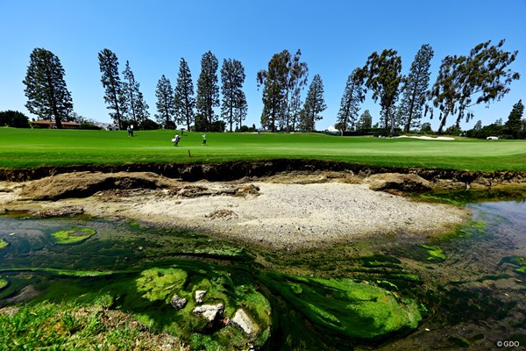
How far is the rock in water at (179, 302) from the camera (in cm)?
399.4
